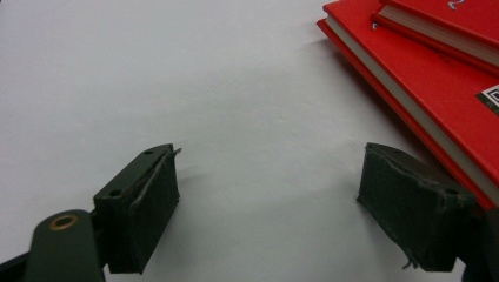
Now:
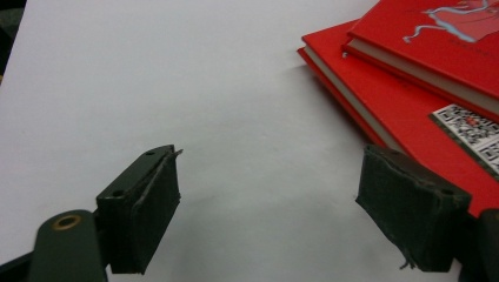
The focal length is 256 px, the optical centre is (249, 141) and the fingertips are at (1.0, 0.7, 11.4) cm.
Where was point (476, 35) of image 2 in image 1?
out of view
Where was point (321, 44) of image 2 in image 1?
[347, 13]
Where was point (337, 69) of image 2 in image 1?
[365, 43]
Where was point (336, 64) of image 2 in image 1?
[364, 36]
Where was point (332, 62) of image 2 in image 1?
[359, 35]
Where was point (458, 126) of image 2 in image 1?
out of view
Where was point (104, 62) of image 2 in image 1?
[98, 37]
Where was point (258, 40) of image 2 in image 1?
[272, 12]
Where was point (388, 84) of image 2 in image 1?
[427, 58]
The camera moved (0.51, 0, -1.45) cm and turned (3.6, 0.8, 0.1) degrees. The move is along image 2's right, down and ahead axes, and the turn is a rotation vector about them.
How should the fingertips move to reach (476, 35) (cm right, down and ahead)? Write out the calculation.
Same point in image 1: out of view, so can't triangulate
Estimated depth ≈ 12.4 cm
Right of the camera = (x - centre x) * depth / focal length = (476 - 249) * 12.4 / 256 = 11.0 cm
Down from the camera = (y - centre y) * depth / focal length = (35 - 141) * 12.4 / 256 = -5.1 cm
Offset = (right, down, depth) - fingertips = (11.0, -5.1, 12.4) - (1.0, 0.7, 11.4) = (10.0, -5.8, 1.0) cm
Between the fingers? no
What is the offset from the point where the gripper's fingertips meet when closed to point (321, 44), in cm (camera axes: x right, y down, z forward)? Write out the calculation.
Same point in image 1: (347, 13)
Lens distortion: small
With the camera's turn undone = (347, 13) rotated by (-3.6, -0.8, -0.1) degrees = (340, 33)
Parallax in x = 340 - 321 = 19 px
Pixels from centre = 340 - 249 = 91 px
Depth = (focal length * move right - pixels from centre * move ahead) / parallax = (256 * 0.51 - 91 * (-1.45)) / 19 = (130.56 - (-131.95)) / 19 = 262.51 / 19 = 13.8 cm
Right of the camera = (x - centre x) * depth / focal length = (321 - 249) * 13.8 / 256 = 3.9 cm
Down from the camera = (y - centre y) * depth / focal length = (44 - 141) * 13.8 / 256 = -5.2 cm
Offset = (right, down, depth) - fingertips = (3.9, -5.2, 13.8) - (1.0, 0.7, 11.4) = (2.9, -5.9, 2.4) cm
Between the fingers? no
